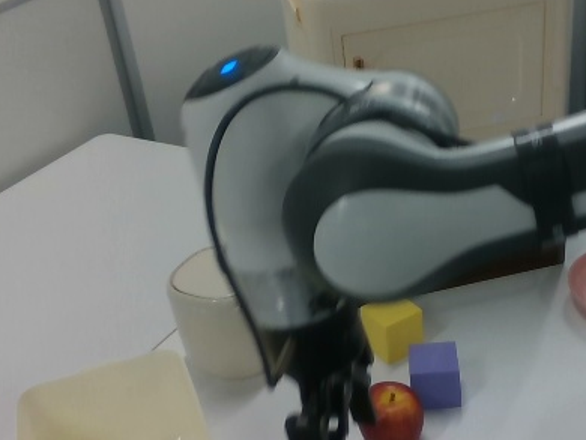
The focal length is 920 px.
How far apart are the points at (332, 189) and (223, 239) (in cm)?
16.2
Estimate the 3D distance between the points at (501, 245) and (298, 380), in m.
0.231
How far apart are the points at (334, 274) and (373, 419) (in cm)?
31.4
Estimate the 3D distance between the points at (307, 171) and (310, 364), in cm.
20.3
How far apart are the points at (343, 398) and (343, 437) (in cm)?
2.9
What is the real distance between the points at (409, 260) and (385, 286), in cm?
2.2
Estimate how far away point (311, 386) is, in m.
0.677
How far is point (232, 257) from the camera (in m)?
0.629
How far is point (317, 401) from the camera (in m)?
0.682
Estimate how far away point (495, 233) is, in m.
0.506
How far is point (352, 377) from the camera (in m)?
0.741
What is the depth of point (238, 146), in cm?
57.4
